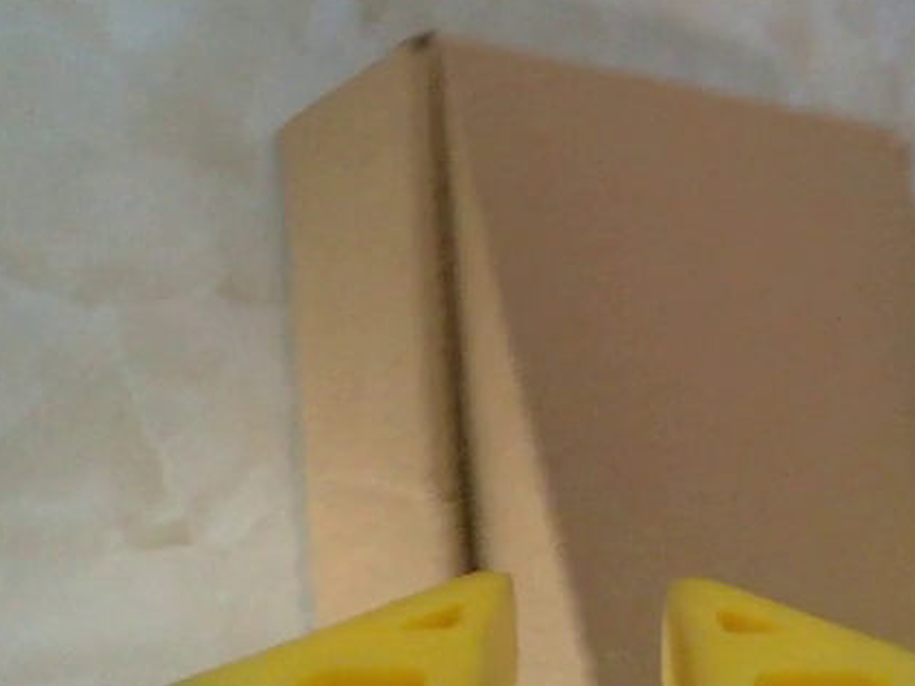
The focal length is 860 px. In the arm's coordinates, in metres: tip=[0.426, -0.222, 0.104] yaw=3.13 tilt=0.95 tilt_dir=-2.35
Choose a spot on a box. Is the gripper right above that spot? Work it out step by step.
Box: pixel (663, 352)
Where the gripper would land: (259, 549)
Gap right in the image ≈ 0.042 m
Gap up in the image ≈ 0.035 m
Image right, in the arm's axes = (cos(yaw), sin(yaw)) = (cos(3.13), sin(3.13)) = (-1.000, 0.012)
Image up, in the arm's axes = (-sin(yaw), cos(yaw)) = (-0.012, -1.000)
Move = gap right * image right + gap up * image up = 0.042 * (-1.000, 0.012) + 0.035 * (-0.012, -1.000) = (-0.042, -0.034) m
New position = tip + move = (0.426, -0.222) + (-0.042, -0.034) = (0.384, -0.256) m
Length of the move = sqrt((-0.042)^2 + (-0.034)^2) = 0.054 m
Lined up (within 0.02 m)? 0.054 >= 0.02, so no
